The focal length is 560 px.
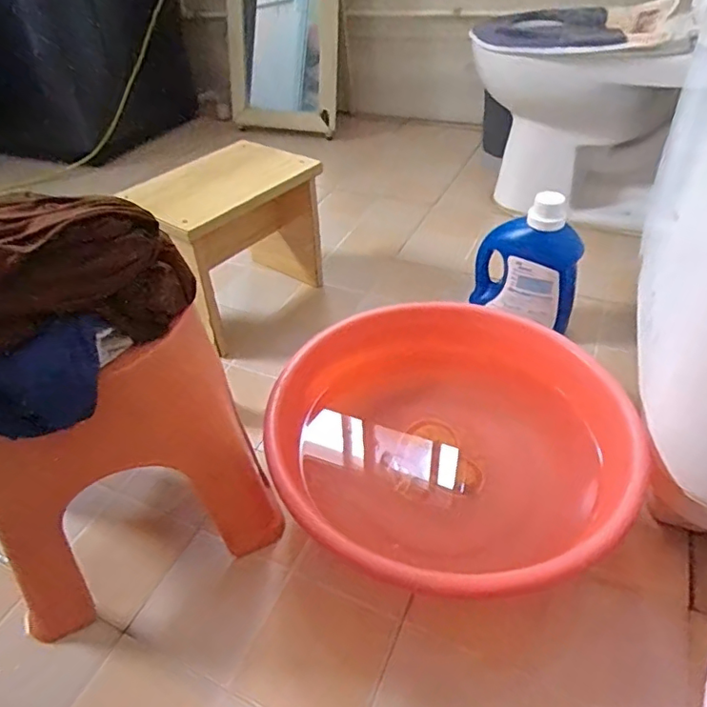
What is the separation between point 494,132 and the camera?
5.929ft

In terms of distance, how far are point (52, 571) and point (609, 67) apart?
1.33 m

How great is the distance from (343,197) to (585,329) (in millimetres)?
892

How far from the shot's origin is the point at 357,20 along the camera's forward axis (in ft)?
5.75

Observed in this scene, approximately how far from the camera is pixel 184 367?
1.970 ft

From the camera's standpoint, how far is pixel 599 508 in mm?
697

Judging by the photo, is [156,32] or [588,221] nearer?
[588,221]

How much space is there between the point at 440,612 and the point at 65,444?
46.0 centimetres

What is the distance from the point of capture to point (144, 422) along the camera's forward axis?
59.0cm

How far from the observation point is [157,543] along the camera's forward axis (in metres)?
0.75

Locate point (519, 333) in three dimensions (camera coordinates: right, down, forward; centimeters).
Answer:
(24.3, -3.1, 82.5)

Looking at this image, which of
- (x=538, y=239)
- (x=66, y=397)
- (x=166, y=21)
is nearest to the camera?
(x=66, y=397)

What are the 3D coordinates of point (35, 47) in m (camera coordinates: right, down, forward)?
(-0.701, -0.675, 1.194)

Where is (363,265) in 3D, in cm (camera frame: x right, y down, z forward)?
(2.4, -22.1, 139.2)

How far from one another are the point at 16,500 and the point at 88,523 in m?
0.25

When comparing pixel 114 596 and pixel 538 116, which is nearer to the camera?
pixel 114 596

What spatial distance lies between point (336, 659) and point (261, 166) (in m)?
0.81

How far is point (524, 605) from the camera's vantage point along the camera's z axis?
2.178 ft

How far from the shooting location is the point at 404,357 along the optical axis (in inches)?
33.45

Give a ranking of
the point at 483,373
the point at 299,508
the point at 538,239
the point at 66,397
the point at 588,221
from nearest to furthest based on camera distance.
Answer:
1. the point at 66,397
2. the point at 299,508
3. the point at 483,373
4. the point at 538,239
5. the point at 588,221

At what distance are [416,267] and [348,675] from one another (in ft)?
3.23

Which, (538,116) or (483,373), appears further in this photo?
(538,116)

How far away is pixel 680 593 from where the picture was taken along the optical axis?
0.68 m
